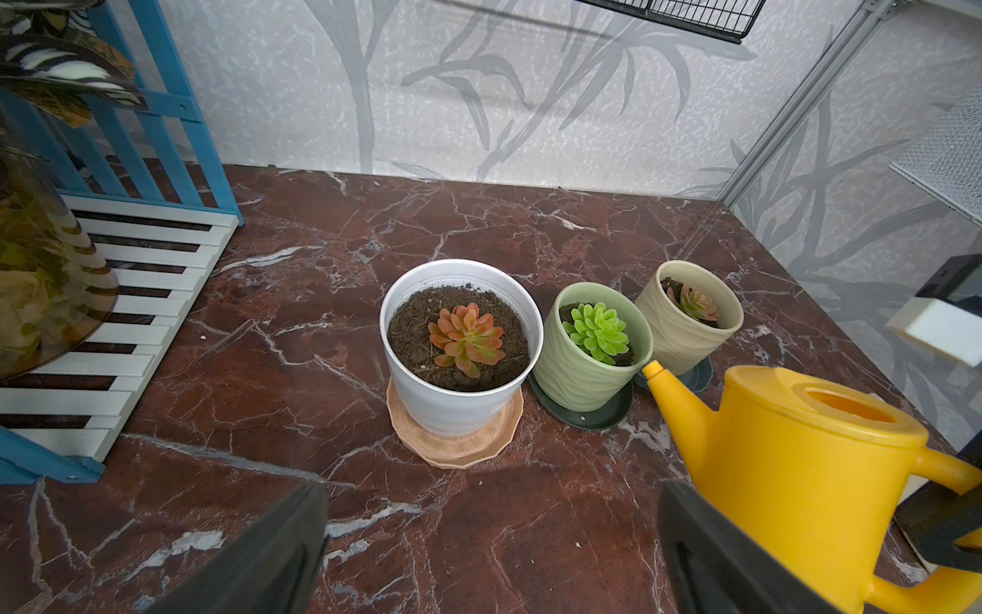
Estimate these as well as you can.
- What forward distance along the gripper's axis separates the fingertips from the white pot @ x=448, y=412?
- 13.1 cm
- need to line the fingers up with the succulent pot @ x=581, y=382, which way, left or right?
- right
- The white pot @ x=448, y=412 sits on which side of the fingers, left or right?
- left
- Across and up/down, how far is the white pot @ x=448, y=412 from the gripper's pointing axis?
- 3.0 cm to the left and 9.3 cm down
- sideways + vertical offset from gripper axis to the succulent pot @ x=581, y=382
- 8.9 cm to the right and 12.4 cm down
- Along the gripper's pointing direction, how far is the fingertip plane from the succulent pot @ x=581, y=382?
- 20.2 cm
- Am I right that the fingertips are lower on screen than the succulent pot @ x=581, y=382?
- yes
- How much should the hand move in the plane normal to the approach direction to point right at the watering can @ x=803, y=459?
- 18.1 cm to the right and 7.4 cm down
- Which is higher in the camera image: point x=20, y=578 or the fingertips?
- the fingertips
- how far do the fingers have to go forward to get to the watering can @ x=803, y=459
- 7.6 cm
